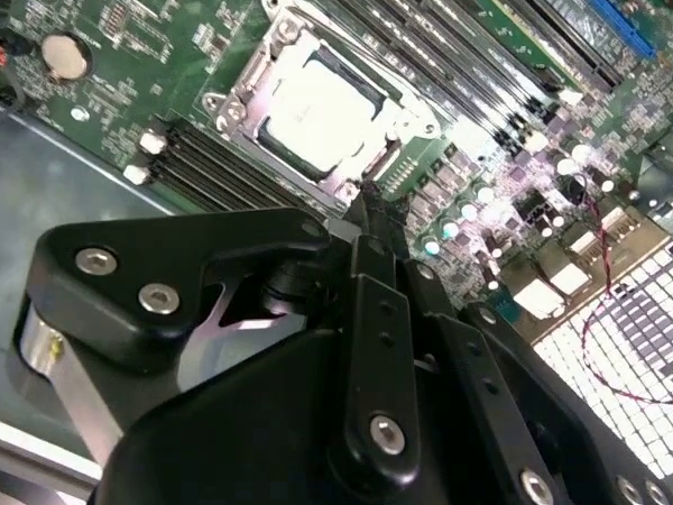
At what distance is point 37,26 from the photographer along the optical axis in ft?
0.675

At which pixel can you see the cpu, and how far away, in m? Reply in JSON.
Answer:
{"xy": [320, 108], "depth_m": 0.211}

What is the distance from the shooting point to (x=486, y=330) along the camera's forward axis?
11.0 cm

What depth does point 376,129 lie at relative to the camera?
0.216 metres

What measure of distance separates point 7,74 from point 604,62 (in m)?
0.279

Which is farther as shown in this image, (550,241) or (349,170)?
(550,241)

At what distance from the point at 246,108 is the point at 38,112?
110 millimetres

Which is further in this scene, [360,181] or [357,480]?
[360,181]

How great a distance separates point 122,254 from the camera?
7.6cm

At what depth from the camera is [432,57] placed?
20.3 cm

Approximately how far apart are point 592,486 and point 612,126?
0.642ft

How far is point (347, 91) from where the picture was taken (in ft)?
0.676

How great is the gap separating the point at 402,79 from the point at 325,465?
0.612ft

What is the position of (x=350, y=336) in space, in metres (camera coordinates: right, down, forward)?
(0.003, 0.015, 0.081)

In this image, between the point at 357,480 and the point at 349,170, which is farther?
the point at 349,170

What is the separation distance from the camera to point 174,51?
0.684 ft

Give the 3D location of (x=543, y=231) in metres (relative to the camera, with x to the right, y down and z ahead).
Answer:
(0.110, -0.011, 0.235)

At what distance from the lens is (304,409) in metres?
0.070
